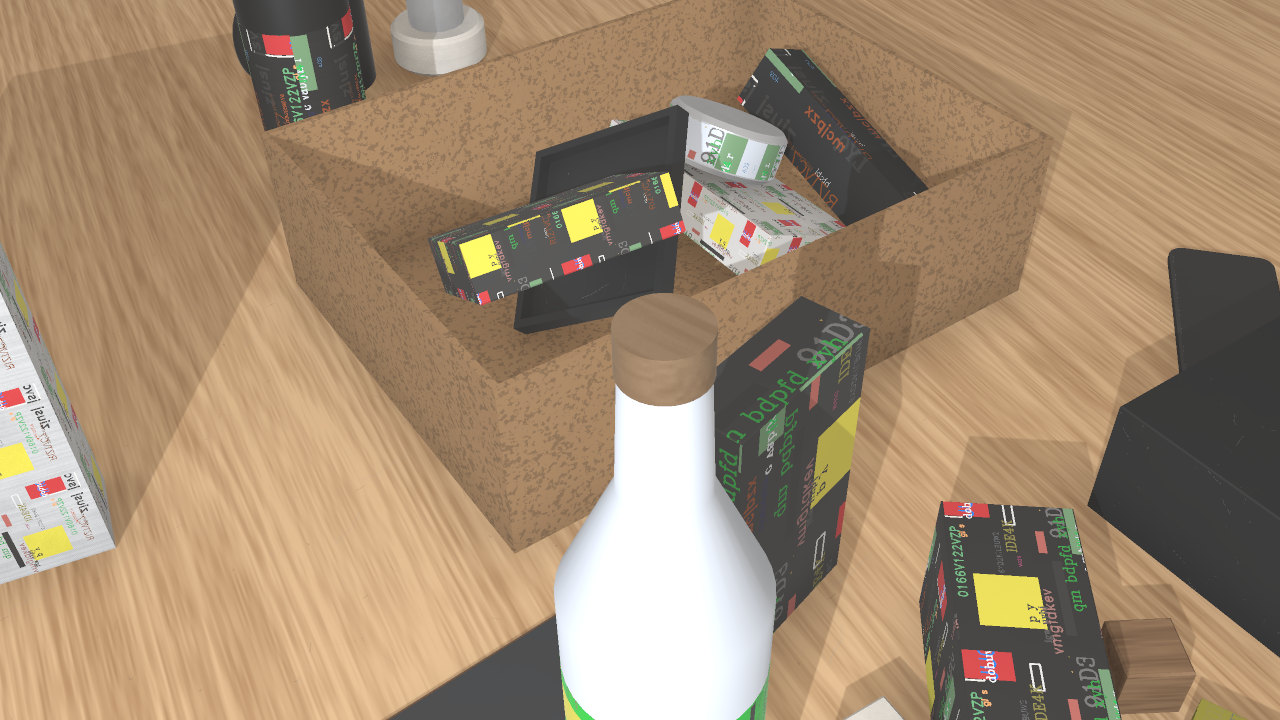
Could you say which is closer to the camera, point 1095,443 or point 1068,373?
point 1095,443

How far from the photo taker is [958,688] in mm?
523

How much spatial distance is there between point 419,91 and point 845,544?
1.360 ft

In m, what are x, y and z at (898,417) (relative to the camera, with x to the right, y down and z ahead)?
(0.158, 0.035, 0.747)

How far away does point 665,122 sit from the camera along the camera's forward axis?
772 millimetres

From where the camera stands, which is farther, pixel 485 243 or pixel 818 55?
pixel 818 55

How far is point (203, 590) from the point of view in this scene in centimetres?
65.4

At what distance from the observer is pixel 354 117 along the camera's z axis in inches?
31.79

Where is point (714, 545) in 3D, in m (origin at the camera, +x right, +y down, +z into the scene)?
(0.023, 0.058, 0.382)

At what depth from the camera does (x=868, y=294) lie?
28.94 inches

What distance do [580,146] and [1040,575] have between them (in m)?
0.42

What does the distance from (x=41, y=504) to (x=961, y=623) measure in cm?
46.6

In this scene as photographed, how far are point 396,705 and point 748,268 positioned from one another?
0.35 metres

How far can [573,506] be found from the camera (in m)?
0.68

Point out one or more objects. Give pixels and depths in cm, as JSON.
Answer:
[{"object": "box", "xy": [556, 236], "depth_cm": 65.7}, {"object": "can", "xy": [731, 141], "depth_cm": 80.6}]

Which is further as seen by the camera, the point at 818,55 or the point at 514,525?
the point at 818,55

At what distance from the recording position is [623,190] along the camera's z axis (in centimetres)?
66.7

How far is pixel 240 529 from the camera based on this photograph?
68.6 centimetres
